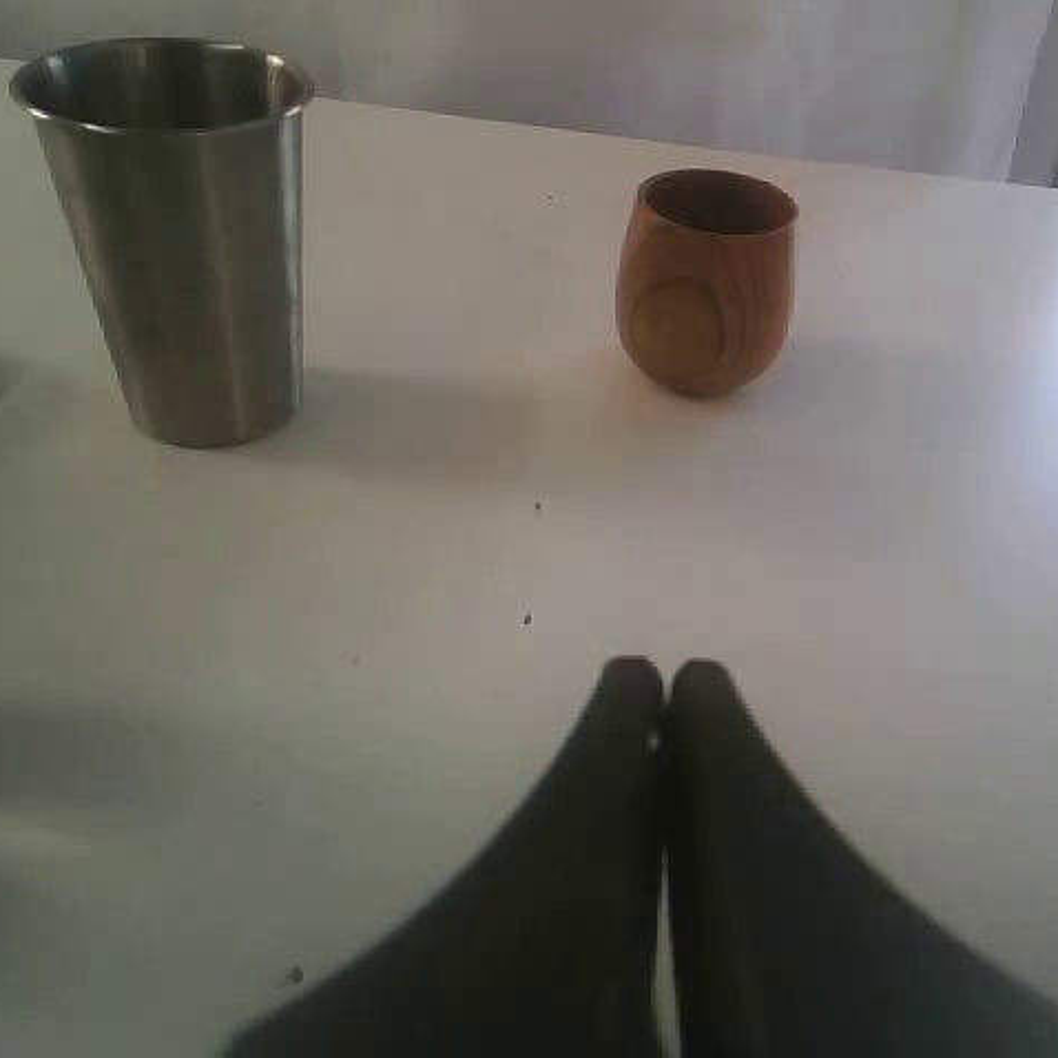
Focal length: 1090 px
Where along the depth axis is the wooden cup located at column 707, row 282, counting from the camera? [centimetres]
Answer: 41.6 centimetres
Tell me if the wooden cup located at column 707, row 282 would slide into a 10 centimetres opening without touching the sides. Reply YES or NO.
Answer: YES
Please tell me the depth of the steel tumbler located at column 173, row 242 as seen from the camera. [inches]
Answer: 13.2 inches
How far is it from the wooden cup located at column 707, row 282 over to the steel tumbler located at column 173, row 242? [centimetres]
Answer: 18.5 centimetres
